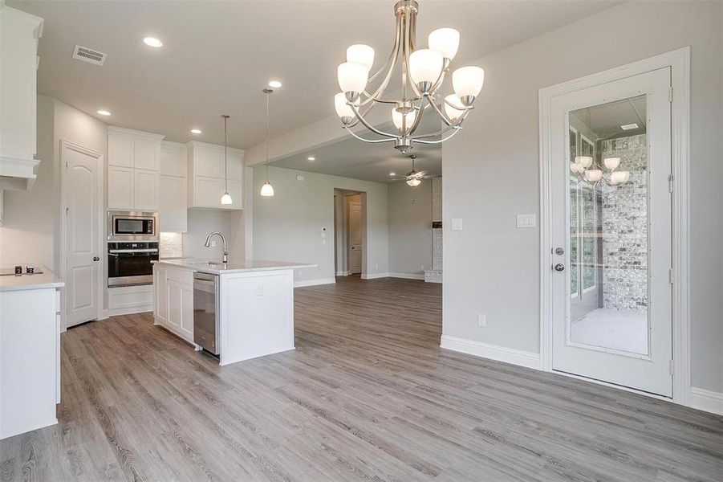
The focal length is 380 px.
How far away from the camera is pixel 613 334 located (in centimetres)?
292

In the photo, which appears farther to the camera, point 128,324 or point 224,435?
point 128,324

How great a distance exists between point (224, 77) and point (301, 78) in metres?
0.82

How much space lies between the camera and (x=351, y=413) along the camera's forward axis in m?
2.50

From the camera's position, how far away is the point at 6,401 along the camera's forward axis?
7.31 ft

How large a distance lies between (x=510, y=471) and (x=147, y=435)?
203 centimetres

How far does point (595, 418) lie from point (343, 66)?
2660 millimetres

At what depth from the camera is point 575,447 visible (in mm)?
2074

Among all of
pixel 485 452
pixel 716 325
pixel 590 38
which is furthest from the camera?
pixel 590 38

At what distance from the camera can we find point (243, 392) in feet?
9.41

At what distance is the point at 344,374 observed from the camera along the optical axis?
3215 millimetres

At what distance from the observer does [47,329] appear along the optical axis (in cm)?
238

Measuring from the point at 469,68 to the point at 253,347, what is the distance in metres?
3.05

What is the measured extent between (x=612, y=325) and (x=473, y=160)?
6.05ft

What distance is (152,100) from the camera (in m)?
4.71

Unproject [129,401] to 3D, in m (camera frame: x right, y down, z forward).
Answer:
(-1.66, 1.15, 2.71)

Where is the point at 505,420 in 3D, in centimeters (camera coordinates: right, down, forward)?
(91, 113, 238)

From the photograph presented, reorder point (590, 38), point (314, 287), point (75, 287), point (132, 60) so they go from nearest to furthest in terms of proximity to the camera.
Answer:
point (590, 38), point (132, 60), point (75, 287), point (314, 287)

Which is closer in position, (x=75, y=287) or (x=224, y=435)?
(x=224, y=435)

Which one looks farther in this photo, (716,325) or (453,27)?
(453,27)

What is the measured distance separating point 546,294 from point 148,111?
529cm

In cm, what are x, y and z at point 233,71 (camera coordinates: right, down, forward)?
(-132, -176, 391)

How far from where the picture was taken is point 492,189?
3555 mm
